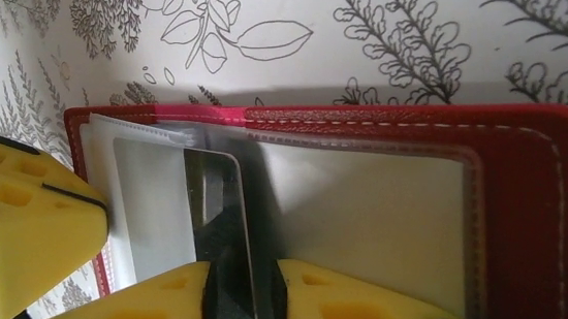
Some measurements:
I can touch the red card holder at (516,189) with my fingertips by moving 3.8 centimetres to the right, 3.9 centimetres up and 2.2 centimetres back.
The approach-axis offset between the TCP and the dark credit card at (222,209) is 1.0 centimetres.
Getting the TCP in line with the dark credit card at (222,209) takes 0.5 centimetres to the left and 1.3 centimetres up.
